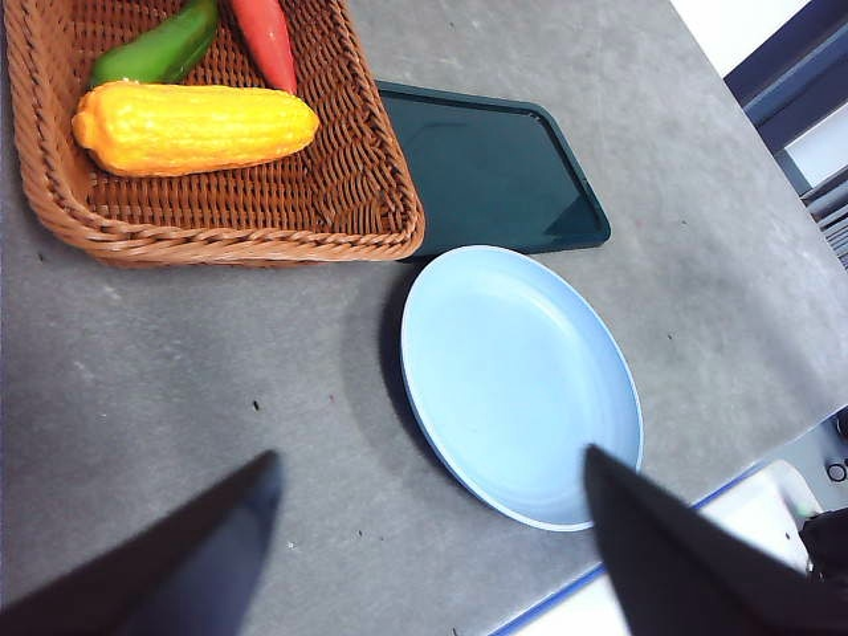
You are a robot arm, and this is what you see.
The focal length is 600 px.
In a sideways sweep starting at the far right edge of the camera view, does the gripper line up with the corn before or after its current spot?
After
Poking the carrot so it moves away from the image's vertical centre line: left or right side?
Right
